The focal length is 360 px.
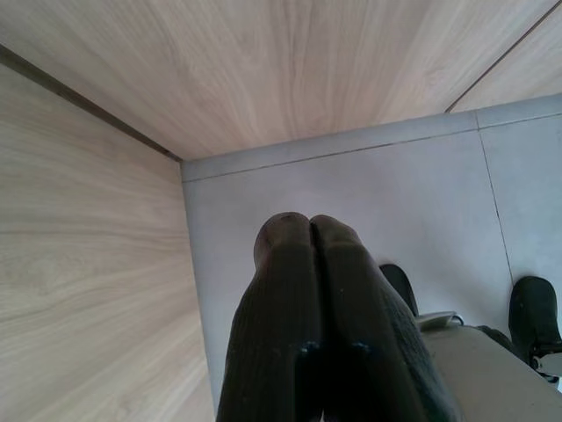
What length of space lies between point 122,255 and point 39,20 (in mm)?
256

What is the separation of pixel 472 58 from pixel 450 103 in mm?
175

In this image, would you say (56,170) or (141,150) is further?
(141,150)

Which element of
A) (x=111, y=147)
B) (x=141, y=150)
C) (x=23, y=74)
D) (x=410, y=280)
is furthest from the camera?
(x=410, y=280)

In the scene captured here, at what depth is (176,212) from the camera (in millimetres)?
613

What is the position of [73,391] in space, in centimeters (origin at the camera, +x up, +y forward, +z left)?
(-15.6, 29.6, 17.8)

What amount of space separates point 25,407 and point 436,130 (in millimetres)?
669

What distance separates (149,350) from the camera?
0.441 m

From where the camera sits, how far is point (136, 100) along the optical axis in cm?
36.3

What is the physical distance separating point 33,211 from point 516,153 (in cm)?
71.9

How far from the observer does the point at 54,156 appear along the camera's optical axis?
31.8cm

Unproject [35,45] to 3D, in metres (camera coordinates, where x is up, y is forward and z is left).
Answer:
(0.113, 0.249, 0.175)

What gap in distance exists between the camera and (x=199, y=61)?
30.7 cm

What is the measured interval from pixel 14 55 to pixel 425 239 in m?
0.612

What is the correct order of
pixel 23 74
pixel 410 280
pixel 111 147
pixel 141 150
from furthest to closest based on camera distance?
1. pixel 410 280
2. pixel 141 150
3. pixel 111 147
4. pixel 23 74

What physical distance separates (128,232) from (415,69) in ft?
1.286

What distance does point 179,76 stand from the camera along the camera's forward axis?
32.6 cm

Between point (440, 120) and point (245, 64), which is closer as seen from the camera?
point (245, 64)

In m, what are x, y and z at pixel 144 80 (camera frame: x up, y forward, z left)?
(0.115, 0.324, 0.128)

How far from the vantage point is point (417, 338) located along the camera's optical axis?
6.6 centimetres

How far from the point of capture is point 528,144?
63.6 cm

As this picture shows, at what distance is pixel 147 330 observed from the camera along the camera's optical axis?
44.4cm

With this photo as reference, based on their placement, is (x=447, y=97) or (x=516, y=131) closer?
(x=447, y=97)
